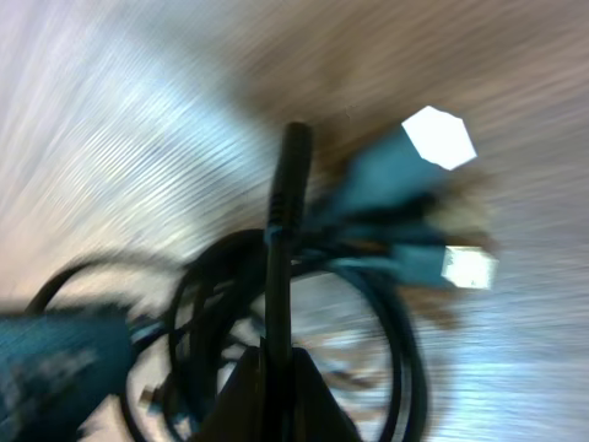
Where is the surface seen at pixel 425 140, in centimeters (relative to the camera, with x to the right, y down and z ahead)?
(4.2, -2.6, 12.9)

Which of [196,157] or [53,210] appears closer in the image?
[196,157]

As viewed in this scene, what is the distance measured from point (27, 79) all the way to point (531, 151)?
28.2 cm

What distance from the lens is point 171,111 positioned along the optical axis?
7.34 inches

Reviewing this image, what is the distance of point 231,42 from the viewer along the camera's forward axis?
155 mm

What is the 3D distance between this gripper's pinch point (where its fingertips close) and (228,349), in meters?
0.089

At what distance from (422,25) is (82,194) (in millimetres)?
233

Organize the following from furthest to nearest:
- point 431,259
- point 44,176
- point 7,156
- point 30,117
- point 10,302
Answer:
1. point 10,302
2. point 7,156
3. point 44,176
4. point 30,117
5. point 431,259

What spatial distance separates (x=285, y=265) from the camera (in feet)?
0.337

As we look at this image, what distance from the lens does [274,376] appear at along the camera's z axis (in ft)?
0.274

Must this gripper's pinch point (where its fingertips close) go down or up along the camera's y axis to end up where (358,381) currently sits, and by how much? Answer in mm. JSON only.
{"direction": "down", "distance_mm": 38}

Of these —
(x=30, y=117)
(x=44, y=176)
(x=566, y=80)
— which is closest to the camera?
(x=566, y=80)

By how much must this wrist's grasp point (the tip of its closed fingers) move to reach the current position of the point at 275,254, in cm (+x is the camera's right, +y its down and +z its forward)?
(-0.1, -2.6, 1.0)

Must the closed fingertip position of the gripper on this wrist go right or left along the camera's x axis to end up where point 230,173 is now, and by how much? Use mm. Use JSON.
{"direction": "left", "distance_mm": 25}

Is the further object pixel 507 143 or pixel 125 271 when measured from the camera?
pixel 125 271

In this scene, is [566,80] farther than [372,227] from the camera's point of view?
No

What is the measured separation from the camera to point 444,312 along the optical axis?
14.8cm

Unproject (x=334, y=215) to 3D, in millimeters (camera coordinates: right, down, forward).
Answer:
(15, -2, 154)

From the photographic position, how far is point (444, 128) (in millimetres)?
125

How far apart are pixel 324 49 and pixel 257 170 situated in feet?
0.188

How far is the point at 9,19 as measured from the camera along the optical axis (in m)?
0.233

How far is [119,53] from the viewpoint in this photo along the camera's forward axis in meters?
0.191

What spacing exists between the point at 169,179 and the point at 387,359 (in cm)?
13.6

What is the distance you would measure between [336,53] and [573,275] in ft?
0.331

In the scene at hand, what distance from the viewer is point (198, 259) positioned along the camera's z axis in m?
0.198

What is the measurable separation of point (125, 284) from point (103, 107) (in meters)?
0.123

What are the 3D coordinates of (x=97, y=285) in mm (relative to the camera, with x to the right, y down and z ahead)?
(-151, 49, 298)
